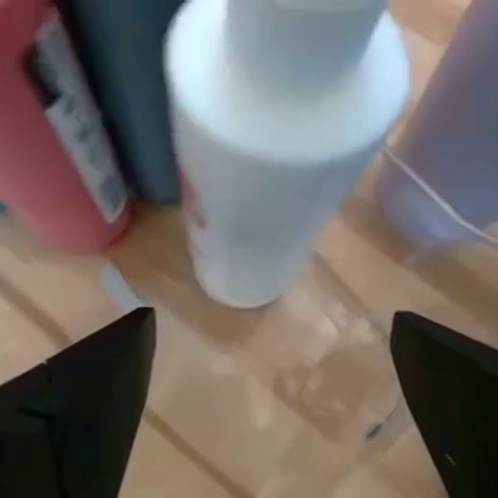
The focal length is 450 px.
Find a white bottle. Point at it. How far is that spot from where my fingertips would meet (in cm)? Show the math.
Where the fingertips would meet: at (275, 328), depth ≈ 10.9 cm
White bottle: at (285, 68), depth ≈ 7.5 cm
Ahead = object depth - fingertip depth = 7.5 - 10.9 = -3.4 cm
Right of the fingertips ≈ -0.2 cm
Down from the fingertips ≈ -4.9 cm
Distance = √(ahead² + right² + down²) = √((-3.4)² + (-0.2)² + (-4.9)²) = 6.0 cm
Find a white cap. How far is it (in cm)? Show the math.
Location: (298, 39)
Edges: (230, 40), (368, 40)
Span in the image = 368 - 230 = 138 px
Actual span ≈ 2.3 cm
Distance from the camera = focal length × actual span / span in the image = 450 × 2.3 / 138 = 7.5 cm
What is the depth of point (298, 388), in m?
0.203
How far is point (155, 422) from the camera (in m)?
0.195
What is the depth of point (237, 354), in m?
0.206
